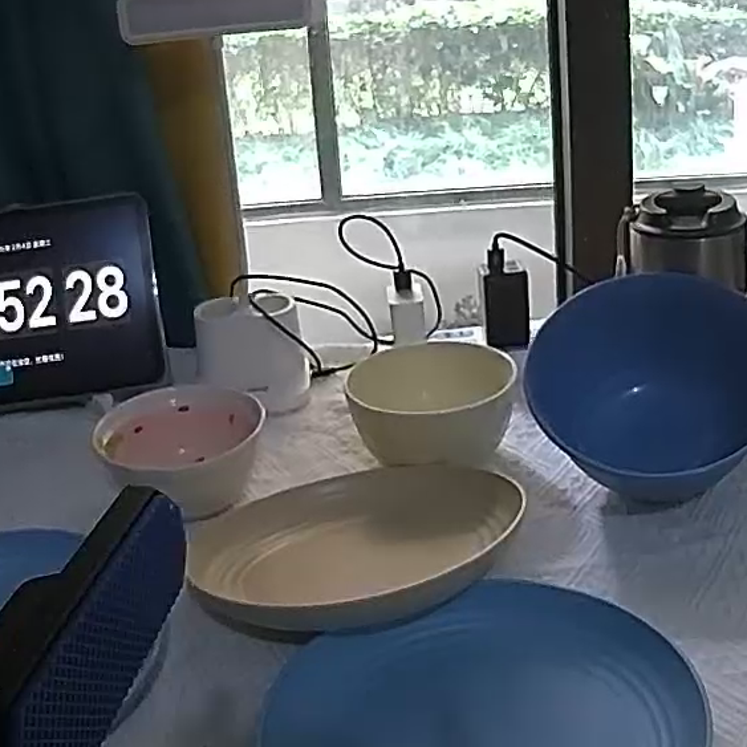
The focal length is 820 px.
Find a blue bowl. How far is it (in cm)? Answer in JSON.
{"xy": [657, 380], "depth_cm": 54.5}
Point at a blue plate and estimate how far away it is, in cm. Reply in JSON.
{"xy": [502, 745], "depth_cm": 31.2}
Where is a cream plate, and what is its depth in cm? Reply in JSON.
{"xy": [361, 547], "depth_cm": 46.6}
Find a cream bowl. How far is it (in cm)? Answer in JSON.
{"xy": [427, 386], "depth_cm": 59.9}
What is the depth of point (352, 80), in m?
2.181
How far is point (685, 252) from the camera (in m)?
0.545
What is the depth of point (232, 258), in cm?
72.5
